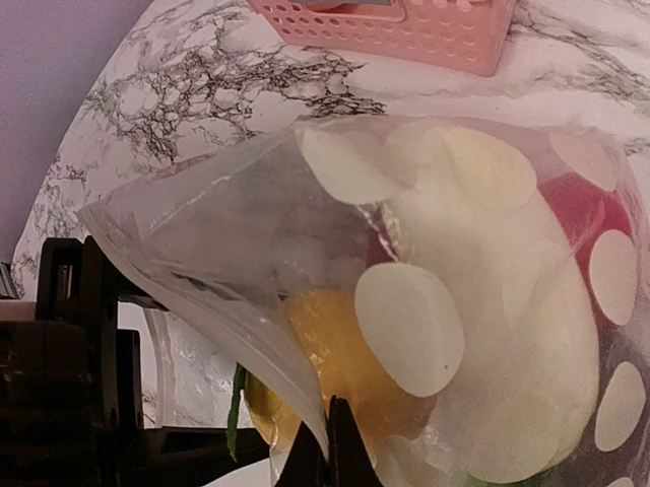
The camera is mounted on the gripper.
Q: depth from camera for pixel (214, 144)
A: approximately 29.9 cm
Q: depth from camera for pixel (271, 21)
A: approximately 26.4 cm
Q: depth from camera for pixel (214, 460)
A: approximately 10.9 cm
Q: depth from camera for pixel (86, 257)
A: approximately 10.4 cm
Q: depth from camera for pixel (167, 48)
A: approximately 40.4 cm
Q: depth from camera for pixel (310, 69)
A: approximately 27.8 cm
